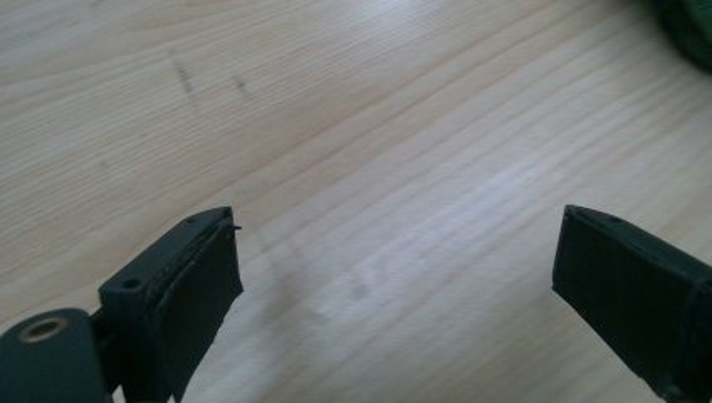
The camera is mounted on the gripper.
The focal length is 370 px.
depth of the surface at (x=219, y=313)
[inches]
Approximately 3.3 in
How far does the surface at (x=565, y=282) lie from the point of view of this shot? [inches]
Approximately 3.7 in
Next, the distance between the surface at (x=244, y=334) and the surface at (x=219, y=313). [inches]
Approximately 1.5 in
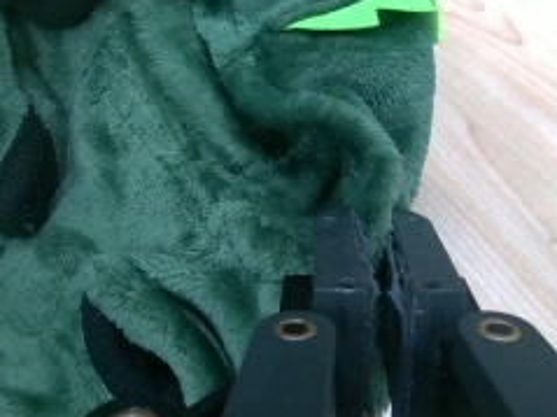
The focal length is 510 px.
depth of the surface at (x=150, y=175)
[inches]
Approximately 5.1 in
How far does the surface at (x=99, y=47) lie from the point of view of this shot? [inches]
Approximately 5.5 in
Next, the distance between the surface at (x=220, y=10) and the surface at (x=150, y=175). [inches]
Approximately 2.0 in
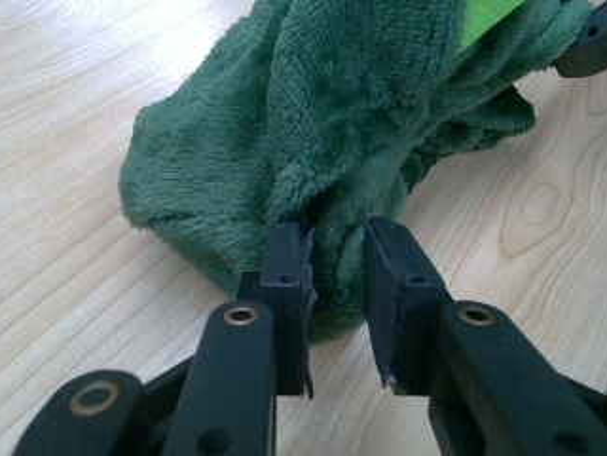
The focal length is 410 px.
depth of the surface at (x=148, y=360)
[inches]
Approximately 5.3 in
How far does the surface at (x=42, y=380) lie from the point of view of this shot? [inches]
Approximately 5.1 in
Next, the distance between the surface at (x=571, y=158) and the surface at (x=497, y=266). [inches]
Approximately 2.7 in
